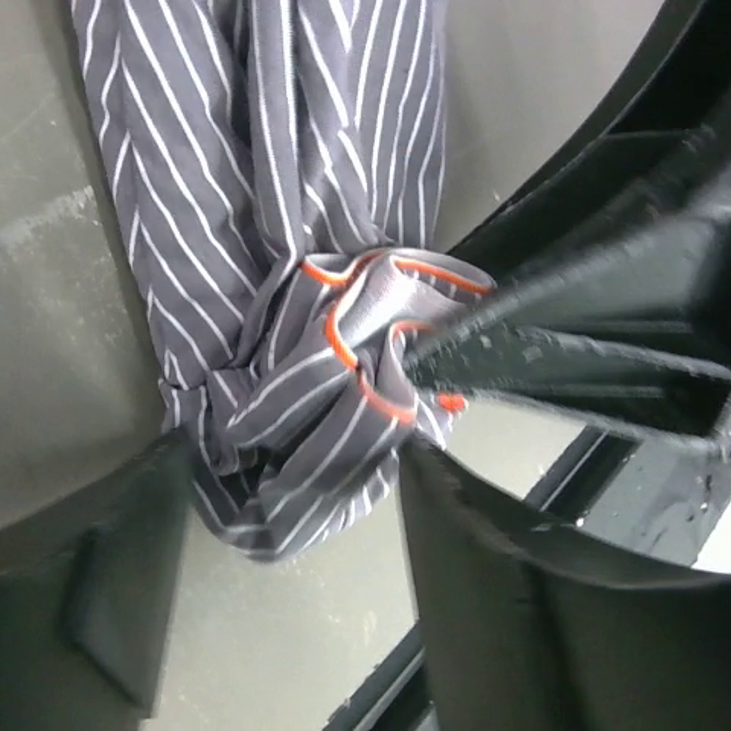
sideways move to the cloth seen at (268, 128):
Left: 0.5 centimetres
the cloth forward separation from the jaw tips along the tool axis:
3.5 centimetres
